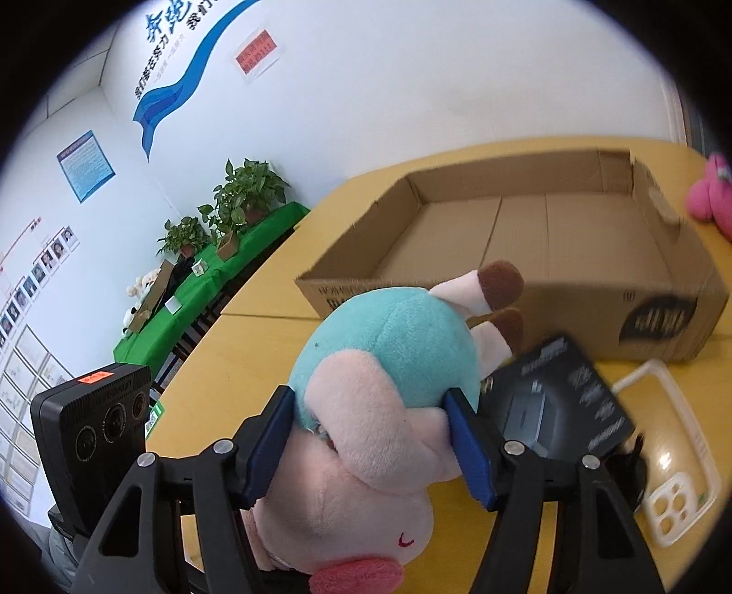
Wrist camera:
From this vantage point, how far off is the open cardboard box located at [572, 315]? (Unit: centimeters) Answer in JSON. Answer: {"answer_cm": 16.8}
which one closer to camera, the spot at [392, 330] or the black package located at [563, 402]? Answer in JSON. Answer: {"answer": "spot at [392, 330]"}
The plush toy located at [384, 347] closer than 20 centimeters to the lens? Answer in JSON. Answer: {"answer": true}
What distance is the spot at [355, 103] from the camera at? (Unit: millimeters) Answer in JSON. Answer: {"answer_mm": 826}
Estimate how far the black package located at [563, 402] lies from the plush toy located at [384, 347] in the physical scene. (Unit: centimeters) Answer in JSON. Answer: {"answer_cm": 14.1}
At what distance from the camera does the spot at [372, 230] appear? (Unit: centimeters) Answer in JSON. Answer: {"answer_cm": 42.6}
